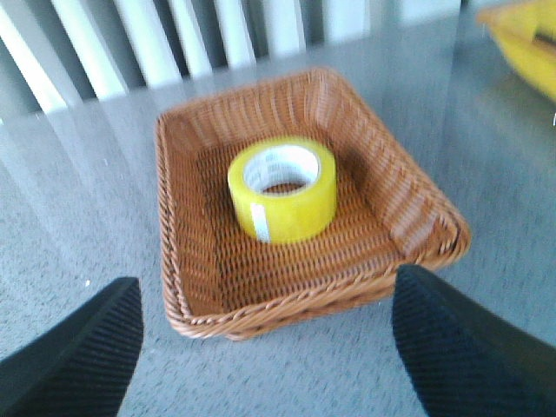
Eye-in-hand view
Question: Estimate depth: pixel (446, 401).
Answer: Estimated at 8.6 cm.

Question: What's nearer the camera in this picture, pixel (107, 201) or pixel (471, 246)?
Answer: Pixel (471, 246) is nearer the lens.

Question: Next: pixel (127, 20) or pixel (96, 230), which is closer to the camera?
Answer: Pixel (96, 230) is closest.

Question: What's the distance from my viewpoint to pixel (520, 211)?
Answer: Roughly 41.7 cm from the viewpoint.

Question: So how far away from us is pixel (16, 382) in this picture?
Answer: Looks like 6.7 cm.

Question: How distant is pixel (107, 201) from pixel (446, 401)?
Answer: Estimated: 50.0 cm.

Question: What's the as-the-crow-flies distance from pixel (16, 382) to pixel (127, 20)?
Answer: I get 69.5 cm.

Question: Distance from pixel (471, 246) to pixel (520, 211)?
Answer: About 6.8 cm apart.

